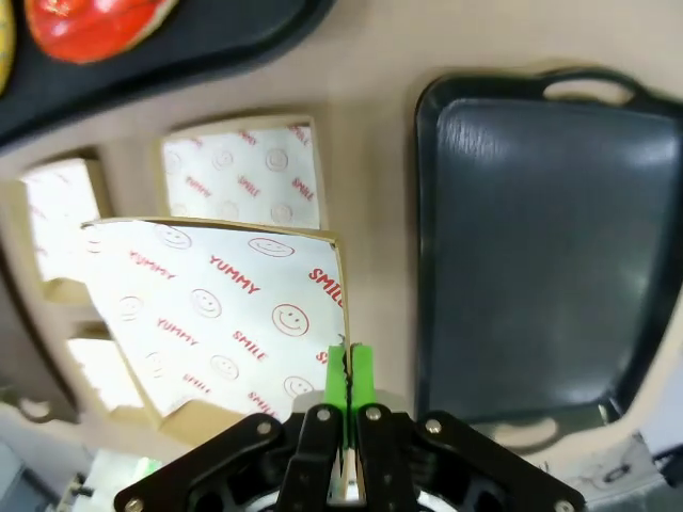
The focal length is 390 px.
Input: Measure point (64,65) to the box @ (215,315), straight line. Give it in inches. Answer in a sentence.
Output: Going straight from point (64,65) to the box @ (215,315) covers 11.5 in.
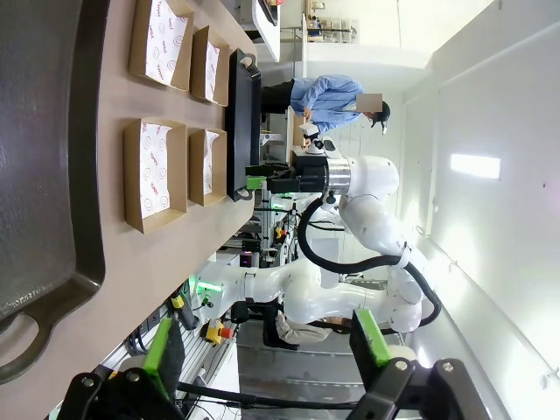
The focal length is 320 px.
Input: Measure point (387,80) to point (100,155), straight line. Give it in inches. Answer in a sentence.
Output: Going straight from point (387,80) to point (100,155) covers 183.0 in.
